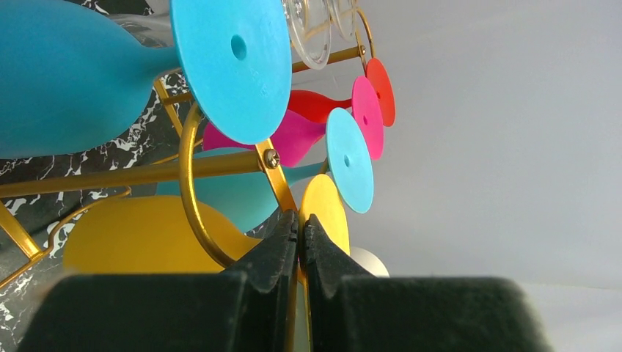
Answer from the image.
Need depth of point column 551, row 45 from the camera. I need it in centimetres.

44.0 cm

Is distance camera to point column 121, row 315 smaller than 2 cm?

no

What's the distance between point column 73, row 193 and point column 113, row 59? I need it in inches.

12.2 in

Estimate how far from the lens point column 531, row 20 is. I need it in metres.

0.422 m

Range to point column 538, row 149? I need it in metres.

0.576 m

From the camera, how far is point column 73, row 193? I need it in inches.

14.6 in

